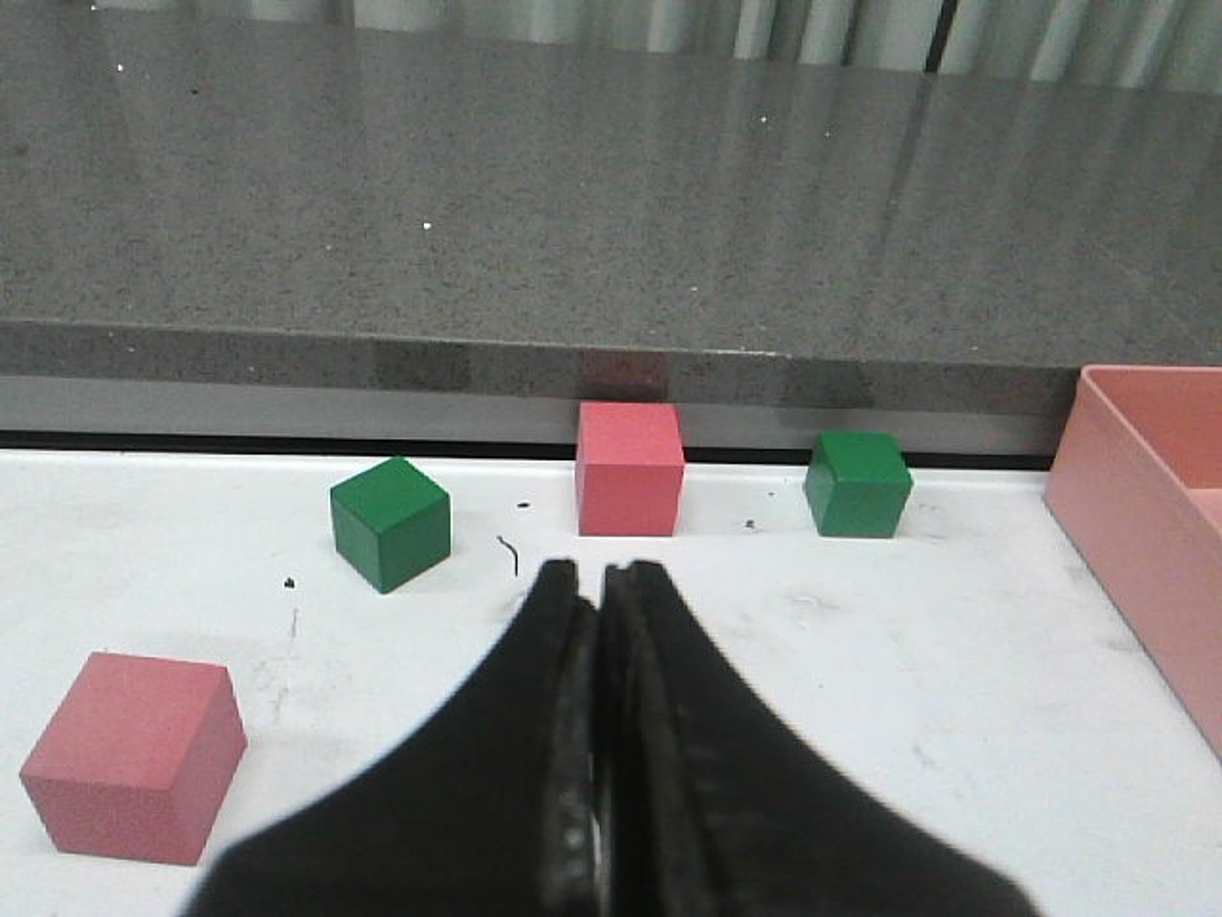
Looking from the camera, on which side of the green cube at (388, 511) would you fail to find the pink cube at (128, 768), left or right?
Right

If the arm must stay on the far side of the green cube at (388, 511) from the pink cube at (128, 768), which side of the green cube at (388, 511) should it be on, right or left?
Right

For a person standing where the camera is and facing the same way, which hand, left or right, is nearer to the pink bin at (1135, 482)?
Right

